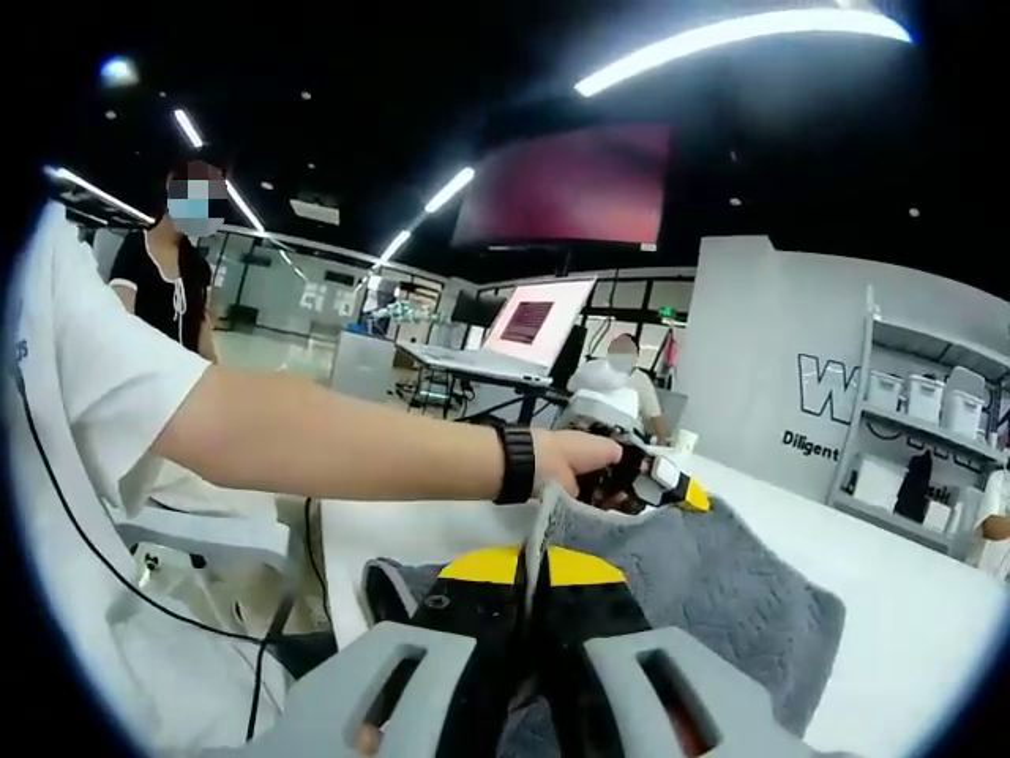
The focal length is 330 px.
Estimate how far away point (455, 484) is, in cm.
21.1
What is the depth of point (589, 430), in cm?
29.8
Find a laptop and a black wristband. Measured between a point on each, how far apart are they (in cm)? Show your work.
Laptop: at (527, 335), depth ≈ 76.5 cm
Black wristband: at (516, 441), depth ≈ 23.1 cm
Gap across the image ≈ 17.0 cm
Depth gap = 76.5 − 23.1 = 53.4 cm
Total distance = √(gap across the image² + depth gap²) = √(17.0² + 53.4²) = 56.0 cm
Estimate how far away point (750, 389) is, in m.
2.247
